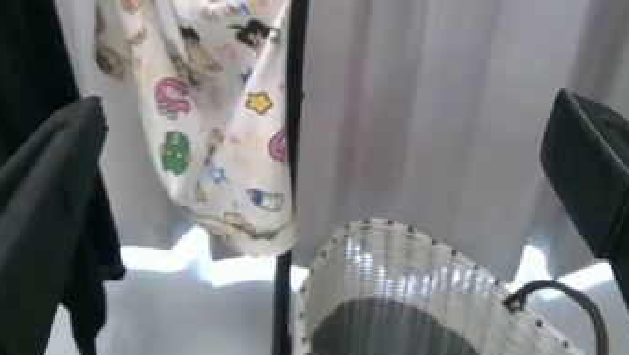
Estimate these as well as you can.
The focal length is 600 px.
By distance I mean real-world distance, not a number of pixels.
How far is the spot at pixel (523, 100) from the spot at pixel (206, 354)? Reply in plain English.
Answer:
The distance from the spot at pixel (523, 100) to the spot at pixel (206, 354) is 816 mm.
What distance separates the spot at pixel (434, 181) from the spot at pixel (142, 179)? Reply in plain English.
Answer:
The distance from the spot at pixel (434, 181) to the spot at pixel (142, 179) is 630 mm.
Ranking the spot at pixel (195, 17) and the spot at pixel (206, 354) by distance from the camera, which comes out farther? Reply in plain English.
Answer:
Between the spot at pixel (206, 354) and the spot at pixel (195, 17), the one that lies farther from the camera is the spot at pixel (206, 354).
Checking: how far is the spot at pixel (195, 17) from the spot at pixel (423, 300)? Reply in plain English.
Answer:
The direct distance between the spot at pixel (195, 17) and the spot at pixel (423, 300) works out to 561 mm.
How far is the spot at pixel (477, 100) from where the picture was taken? Reply in plain English.
Answer:
The spot at pixel (477, 100) has a depth from the camera of 1155 mm.
Determine whether the spot at pixel (523, 100) is positioned at a distance of less than 1800 mm from the camera. True or false?
Answer:
true
